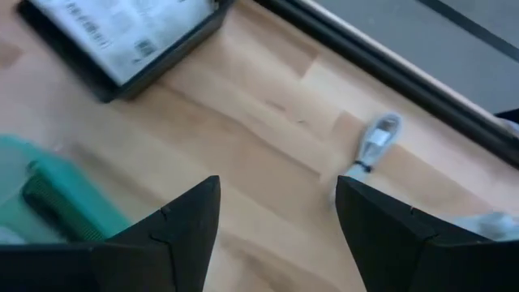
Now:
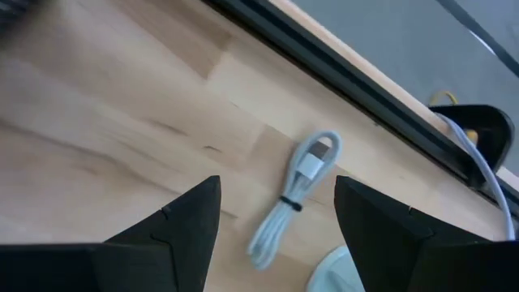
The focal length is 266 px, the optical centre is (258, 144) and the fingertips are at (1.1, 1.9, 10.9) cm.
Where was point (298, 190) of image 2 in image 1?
[368, 157]
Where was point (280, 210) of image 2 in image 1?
[354, 172]
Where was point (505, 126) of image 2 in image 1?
out of view
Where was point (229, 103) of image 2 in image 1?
[317, 93]
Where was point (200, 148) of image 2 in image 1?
[297, 122]
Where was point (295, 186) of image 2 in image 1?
[366, 154]
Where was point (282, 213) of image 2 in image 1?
[357, 171]
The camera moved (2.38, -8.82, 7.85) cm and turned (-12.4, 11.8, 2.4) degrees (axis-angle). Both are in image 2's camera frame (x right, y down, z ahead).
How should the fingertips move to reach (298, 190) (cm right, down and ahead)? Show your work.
Same point in image 1: (368, 157)
Lens distortion: small
Corrected for the turn = (368, 157) rotated by (12.4, -11.8, -2.4) degrees = (308, 96)
Disparity in y = 96 − 190 = -94 px
Pixels from centre = 96 − 144 = -48 px
Depth = (focal length × move down − pixels from centre × move ahead) ÷ disparity = (266 × (-8.82) − (-48) × 7.85) ÷ (-94) = (-2346.12 − (-376.8)) ÷ (-94) = -1969.32 ÷ (-94) = 21.0 cm
Right of the camera = (x − centre x) × depth ÷ focal length = (298 − 258) × 21.0 ÷ 266 = 3.2 cm
Down from the camera = (y − centre y) × depth ÷ focal length = (190 − 144) × 21.0 ÷ 266 = 3.6 cm
From the fingertips = (right, down, depth) − fingertips = (3.2, 3.6, 21.0) − (1.1, 1.9, 10.9) = (2.1, 1.7, 10.1) cm
Between the fingers? no
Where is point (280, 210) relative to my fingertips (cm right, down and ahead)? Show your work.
Same point in image 1: (354, 172)
Lens distortion: small
Corrected for the turn = (354, 172) rotated by (12.4, -11.8, -2.4) degrees = (295, 111)
Disparity in y = 111 − 210 = -99 px
Pixels from centre = 111 − 144 = -33 px
Depth = (focal length × move down − pixels from centre × move ahead) ÷ disparity = (266 × (-8.82) − (-33) × 7.85) ÷ (-99) = (-2346.12 − (-259.05)) ÷ (-99) = -2087.07 ÷ (-99) = 21.1 cm
Right of the camera = (x − centre x) × depth ÷ focal length = (280 − 258) × 21.1 ÷ 266 = 1.7 cm
Down from the camera = (y − centre y) × depth ÷ focal length = (210 − 144) × 21.1 ÷ 266 = 5.2 cm
From the fingertips = (right, down, depth) − fingertips = (1.7, 5.2, 21.1) − (1.1, 1.9, 10.9) = (0.6, 3.3, 10.2) cm
Between the fingers? no
